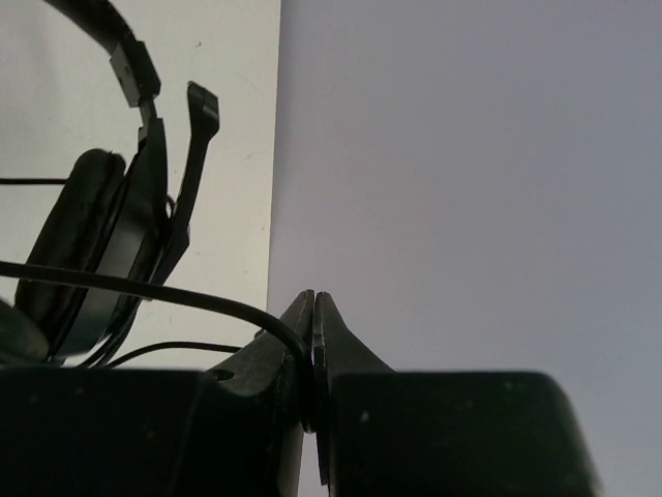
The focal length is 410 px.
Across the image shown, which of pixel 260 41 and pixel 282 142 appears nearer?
pixel 260 41

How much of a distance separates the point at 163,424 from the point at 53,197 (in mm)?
421

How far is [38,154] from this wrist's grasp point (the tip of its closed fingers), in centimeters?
33.6

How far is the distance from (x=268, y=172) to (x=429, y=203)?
0.27m

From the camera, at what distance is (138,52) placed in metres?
0.18

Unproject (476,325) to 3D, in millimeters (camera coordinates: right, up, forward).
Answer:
(224, -109, 624)

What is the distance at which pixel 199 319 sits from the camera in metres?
0.60

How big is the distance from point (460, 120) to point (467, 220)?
5.42 inches

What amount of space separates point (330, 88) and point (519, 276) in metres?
0.39

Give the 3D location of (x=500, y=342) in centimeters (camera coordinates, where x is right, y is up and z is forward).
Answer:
(25.7, -13.3, 61.5)

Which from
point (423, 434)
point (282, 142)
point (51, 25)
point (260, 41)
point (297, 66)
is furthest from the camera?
point (282, 142)

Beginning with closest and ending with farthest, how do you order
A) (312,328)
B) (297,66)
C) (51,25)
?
1. (312,328)
2. (51,25)
3. (297,66)

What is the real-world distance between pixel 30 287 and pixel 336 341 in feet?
0.42

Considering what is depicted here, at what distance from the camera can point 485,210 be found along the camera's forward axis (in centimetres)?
56.6

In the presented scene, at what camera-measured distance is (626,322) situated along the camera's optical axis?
0.53 meters

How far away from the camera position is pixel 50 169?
14.23 inches

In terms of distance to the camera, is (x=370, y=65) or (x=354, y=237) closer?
(x=370, y=65)

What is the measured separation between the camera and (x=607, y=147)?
482 millimetres

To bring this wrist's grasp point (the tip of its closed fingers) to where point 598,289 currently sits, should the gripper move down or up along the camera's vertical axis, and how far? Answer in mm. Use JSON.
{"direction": "down", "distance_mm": 29}

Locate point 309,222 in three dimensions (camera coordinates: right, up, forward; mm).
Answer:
(-37, 56, 696)

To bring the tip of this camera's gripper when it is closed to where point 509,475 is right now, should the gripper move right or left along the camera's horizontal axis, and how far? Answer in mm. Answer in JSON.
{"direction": "right", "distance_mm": 20}

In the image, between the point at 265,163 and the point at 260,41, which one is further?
the point at 265,163

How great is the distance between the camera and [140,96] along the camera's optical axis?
18.9 centimetres

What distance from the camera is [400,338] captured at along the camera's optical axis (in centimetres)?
68.8

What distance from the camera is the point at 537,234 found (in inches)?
21.49

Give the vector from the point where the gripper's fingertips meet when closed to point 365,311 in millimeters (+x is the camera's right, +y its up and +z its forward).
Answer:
(66, -81, 554)

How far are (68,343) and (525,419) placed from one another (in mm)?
169
